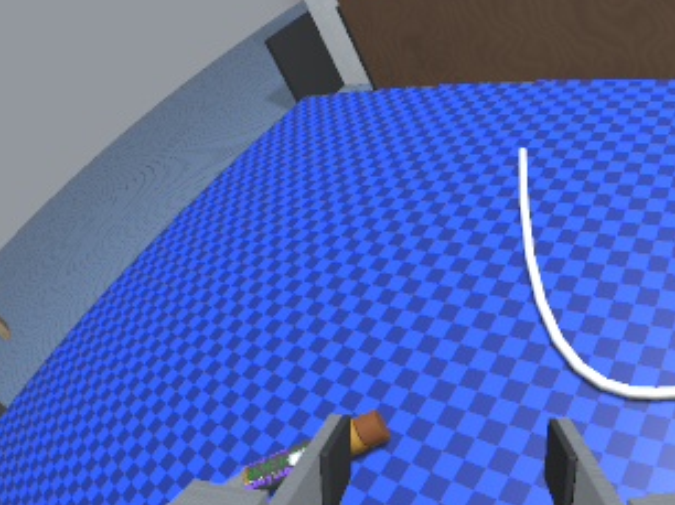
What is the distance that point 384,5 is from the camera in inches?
26.38

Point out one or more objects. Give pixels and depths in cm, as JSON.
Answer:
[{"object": "marker", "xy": [281, 464], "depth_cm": 25.4}]

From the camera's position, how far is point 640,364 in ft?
0.697

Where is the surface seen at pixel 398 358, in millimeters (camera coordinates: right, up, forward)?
(34, -61, 292)

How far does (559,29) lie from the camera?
0.531 m

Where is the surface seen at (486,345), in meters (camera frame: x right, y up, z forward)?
(0.080, -0.051, 0.269)

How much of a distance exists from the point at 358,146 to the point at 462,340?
0.923ft

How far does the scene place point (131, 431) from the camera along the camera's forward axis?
355mm

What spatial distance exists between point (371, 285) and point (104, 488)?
245 mm

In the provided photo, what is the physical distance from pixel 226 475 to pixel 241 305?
0.483 feet

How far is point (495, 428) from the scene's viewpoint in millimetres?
231

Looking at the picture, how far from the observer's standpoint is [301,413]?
29.6 centimetres

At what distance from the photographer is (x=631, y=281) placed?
24.8 centimetres

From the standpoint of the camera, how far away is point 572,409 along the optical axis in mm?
217
